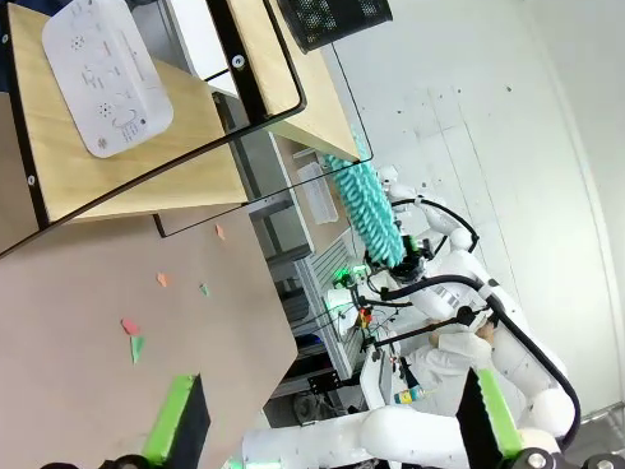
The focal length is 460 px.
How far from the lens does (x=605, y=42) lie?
7.336 feet

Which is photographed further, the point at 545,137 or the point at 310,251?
the point at 545,137

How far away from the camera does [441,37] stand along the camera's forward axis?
334.3cm

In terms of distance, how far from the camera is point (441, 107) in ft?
11.268

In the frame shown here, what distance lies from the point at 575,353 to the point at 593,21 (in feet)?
8.520

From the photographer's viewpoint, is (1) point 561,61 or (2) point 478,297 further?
(1) point 561,61

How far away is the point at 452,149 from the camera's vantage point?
345.7cm

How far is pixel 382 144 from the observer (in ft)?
11.847

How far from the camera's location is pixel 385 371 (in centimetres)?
252.0

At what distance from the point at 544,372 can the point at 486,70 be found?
3021 millimetres

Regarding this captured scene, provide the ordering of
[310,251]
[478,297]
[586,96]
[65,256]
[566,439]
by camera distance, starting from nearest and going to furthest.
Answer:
[65,256]
[566,439]
[478,297]
[310,251]
[586,96]

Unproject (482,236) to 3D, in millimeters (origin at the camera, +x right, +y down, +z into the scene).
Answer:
(1341, 7, 3479)

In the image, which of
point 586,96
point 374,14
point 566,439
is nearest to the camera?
point 374,14

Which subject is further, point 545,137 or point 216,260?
point 545,137

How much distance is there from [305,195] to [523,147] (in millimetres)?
2107

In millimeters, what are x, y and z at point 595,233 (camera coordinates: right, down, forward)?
(2237, -25, 3194)

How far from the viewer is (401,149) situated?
11.719ft

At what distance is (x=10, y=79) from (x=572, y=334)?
3997 mm

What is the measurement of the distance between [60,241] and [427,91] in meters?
3.380

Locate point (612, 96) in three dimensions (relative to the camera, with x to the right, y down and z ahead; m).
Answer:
(1.894, -0.883, 2.396)

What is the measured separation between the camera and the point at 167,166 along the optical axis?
27.0 centimetres

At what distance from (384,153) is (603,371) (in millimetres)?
2662

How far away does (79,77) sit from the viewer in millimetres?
319
